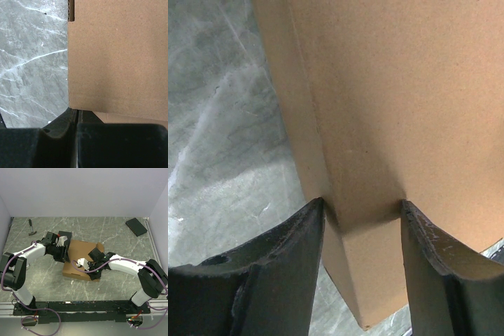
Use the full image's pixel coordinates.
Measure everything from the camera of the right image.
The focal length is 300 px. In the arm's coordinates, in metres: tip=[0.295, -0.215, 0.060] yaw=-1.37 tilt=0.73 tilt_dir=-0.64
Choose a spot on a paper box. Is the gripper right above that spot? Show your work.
Paper box: pixel (429, 104)
Where the gripper would land: (362, 205)
Error right in the picture ~ 0.028 m
Error up in the picture ~ 0.048 m
Picture right, in the arm's axes = (cos(yaw), sin(yaw)) = (cos(-1.37), sin(-1.37)) = (0.199, -0.980)
Picture up, in the arm's axes = (-sin(yaw), cos(yaw)) = (0.980, 0.199)
Move = error right * picture right + error up * picture up = 0.028 * (0.199, -0.980) + 0.048 * (0.980, 0.199) = (0.053, -0.018) m
Target = tip + move = (0.295, -0.215) + (0.053, -0.018) = (0.348, -0.233) m
Length of the move = sqrt(0.053**2 + (-0.018)**2) = 0.056 m
Lined up (within 0.02 m)? 0.056 >= 0.02, so no
